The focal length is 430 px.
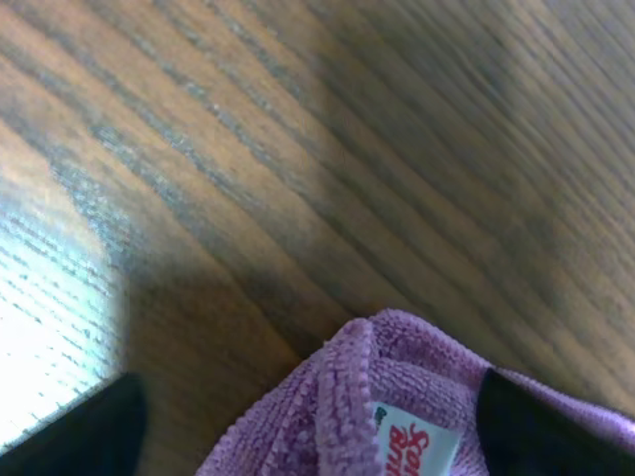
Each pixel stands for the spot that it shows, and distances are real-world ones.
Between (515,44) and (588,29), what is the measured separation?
30 millimetres

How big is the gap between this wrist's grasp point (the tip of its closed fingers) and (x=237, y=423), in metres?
0.03

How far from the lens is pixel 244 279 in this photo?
0.11 m

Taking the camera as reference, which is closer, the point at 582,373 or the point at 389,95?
the point at 389,95

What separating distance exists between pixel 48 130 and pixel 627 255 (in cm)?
18.5

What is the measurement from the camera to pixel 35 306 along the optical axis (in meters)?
0.10

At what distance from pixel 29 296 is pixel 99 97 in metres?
0.05

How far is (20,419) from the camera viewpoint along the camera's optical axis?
9.9cm

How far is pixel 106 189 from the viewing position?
4.07 inches

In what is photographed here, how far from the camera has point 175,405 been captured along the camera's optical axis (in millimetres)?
110

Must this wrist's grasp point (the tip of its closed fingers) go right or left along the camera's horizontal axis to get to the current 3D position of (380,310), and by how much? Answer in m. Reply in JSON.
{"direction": "right", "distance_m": 0.023}

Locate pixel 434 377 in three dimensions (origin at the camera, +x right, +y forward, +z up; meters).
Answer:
(0.030, 0.113, -0.036)

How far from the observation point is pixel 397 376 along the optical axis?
0.11 m

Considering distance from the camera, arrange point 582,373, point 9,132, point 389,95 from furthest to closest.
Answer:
point 582,373, point 389,95, point 9,132

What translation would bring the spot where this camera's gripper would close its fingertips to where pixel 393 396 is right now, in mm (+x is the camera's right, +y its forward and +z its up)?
(23, 10, -5)

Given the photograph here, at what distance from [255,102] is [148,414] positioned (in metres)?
0.09

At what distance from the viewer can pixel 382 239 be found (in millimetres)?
126

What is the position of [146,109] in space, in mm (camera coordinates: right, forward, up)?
(-43, 106, 32)

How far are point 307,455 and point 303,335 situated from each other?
0.03m

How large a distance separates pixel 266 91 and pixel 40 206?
6.3 cm

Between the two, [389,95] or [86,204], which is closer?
[86,204]

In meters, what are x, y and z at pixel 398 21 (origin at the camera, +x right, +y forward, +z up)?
(0.024, 0.126, 0.063)

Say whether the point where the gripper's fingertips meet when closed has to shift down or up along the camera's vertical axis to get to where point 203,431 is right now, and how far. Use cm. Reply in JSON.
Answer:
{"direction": "down", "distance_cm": 1.7}

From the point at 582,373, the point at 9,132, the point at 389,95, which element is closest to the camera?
the point at 9,132

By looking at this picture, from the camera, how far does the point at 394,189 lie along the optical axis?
0.415 ft

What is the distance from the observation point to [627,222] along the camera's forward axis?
15.4 centimetres

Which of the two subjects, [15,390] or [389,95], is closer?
[15,390]
